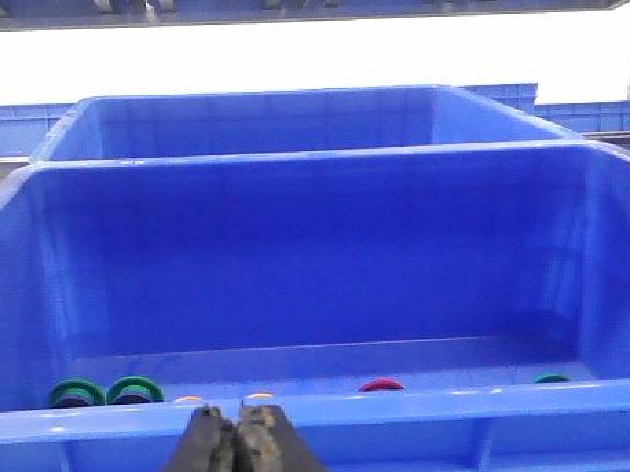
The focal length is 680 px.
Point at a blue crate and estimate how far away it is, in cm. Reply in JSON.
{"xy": [169, 125], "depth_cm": 77.0}
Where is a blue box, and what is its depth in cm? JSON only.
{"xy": [462, 273], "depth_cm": 53.1}
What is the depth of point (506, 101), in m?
1.43
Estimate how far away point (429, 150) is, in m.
0.49
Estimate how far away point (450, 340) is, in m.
0.55
